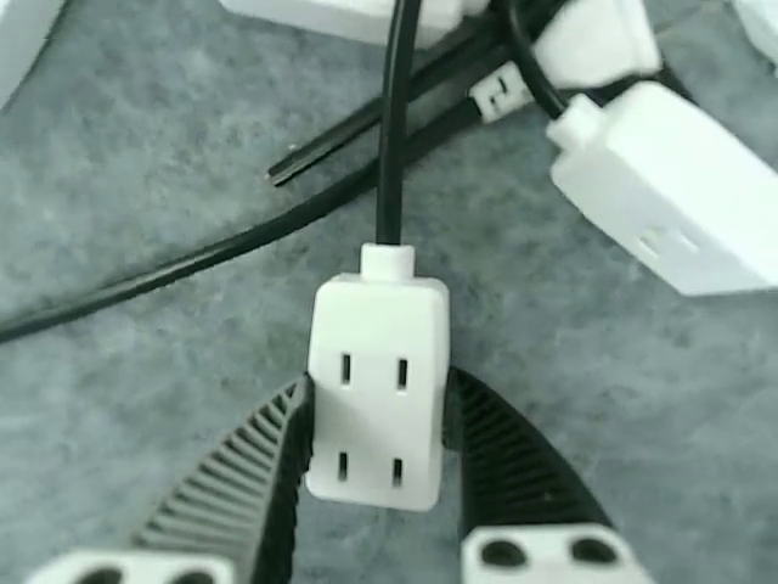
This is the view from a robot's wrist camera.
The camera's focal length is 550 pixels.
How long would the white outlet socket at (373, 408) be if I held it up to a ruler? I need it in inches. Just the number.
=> 2.2
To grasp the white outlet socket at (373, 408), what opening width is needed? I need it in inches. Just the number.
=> 1.2
